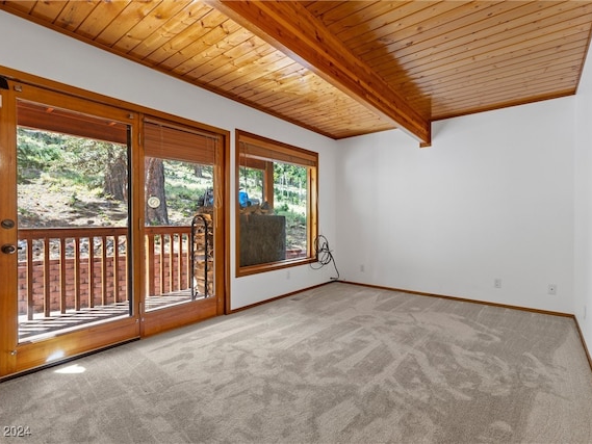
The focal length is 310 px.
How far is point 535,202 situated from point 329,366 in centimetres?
310

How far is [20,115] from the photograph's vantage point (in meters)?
2.26

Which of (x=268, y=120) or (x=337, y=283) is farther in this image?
(x=337, y=283)

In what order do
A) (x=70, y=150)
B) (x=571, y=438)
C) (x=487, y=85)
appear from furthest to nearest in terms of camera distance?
(x=487, y=85), (x=70, y=150), (x=571, y=438)

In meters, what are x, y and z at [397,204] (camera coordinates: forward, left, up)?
(4.66, -1.53, 0.26)

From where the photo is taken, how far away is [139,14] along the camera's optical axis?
7.10ft

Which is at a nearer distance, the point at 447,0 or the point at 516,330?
the point at 447,0

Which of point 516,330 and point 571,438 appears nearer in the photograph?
point 571,438

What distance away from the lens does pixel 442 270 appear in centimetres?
423

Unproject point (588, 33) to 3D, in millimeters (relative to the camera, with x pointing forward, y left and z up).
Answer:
(2266, -2168, 1395)

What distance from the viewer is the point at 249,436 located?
1596mm

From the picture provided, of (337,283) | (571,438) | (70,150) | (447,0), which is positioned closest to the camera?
(571,438)

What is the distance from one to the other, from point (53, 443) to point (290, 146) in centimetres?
382

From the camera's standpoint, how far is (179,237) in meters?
4.18

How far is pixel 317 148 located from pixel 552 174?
3.06 m

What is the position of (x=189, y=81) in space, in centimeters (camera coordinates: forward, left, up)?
(319, 106, 141)

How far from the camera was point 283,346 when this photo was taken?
267 cm

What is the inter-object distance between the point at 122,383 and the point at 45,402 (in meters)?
0.39

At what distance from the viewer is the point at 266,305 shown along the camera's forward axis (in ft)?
13.1

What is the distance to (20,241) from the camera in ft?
7.82

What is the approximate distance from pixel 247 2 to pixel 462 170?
3.44 metres

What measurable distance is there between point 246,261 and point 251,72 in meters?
2.17

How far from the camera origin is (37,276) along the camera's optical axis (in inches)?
117
